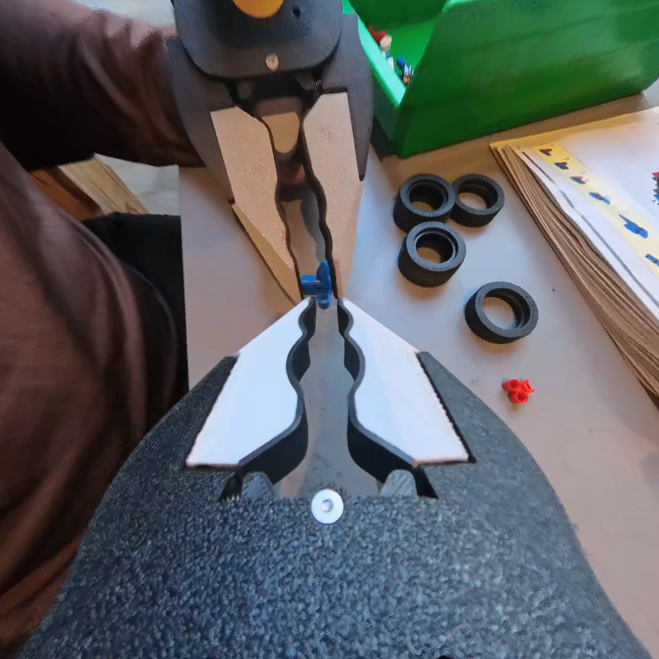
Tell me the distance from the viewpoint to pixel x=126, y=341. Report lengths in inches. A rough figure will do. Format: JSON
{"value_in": 9}
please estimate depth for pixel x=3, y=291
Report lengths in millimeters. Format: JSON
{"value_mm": 161}
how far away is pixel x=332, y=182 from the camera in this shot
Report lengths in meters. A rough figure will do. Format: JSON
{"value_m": 0.14}
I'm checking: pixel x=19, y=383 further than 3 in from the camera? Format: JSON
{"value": true}
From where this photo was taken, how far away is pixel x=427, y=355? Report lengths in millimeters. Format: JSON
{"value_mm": 97}
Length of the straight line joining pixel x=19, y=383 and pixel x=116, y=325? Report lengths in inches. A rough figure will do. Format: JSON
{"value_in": 3}
